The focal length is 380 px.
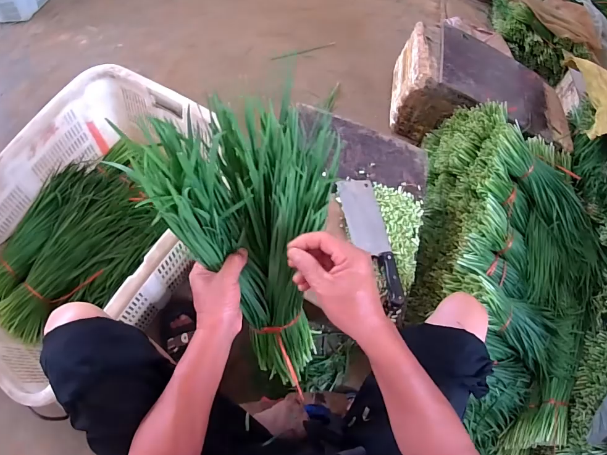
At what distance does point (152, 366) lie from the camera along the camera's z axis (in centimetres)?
45.0

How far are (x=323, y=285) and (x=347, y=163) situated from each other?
49.5 cm

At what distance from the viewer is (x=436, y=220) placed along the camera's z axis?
1060 millimetres

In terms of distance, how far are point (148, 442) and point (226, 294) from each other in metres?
0.219

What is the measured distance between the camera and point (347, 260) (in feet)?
1.330

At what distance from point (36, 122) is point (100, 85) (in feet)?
0.638

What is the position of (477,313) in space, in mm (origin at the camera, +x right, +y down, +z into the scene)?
(302, 143, 590)

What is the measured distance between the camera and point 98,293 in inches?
29.74

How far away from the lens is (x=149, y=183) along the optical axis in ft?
1.389

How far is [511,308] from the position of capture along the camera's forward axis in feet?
2.626

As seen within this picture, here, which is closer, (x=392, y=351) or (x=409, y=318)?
(x=392, y=351)

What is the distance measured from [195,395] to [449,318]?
0.427m

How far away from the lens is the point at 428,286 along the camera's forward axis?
36.76 inches

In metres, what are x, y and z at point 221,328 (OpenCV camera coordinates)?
(-0.104, 0.131, 0.469)

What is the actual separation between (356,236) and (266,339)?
287 millimetres

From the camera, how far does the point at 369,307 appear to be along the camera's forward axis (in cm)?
41.0

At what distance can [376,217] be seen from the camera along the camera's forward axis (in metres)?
0.797

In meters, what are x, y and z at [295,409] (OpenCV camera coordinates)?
(-0.006, 0.315, 0.608)

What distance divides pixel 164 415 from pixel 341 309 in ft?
0.818
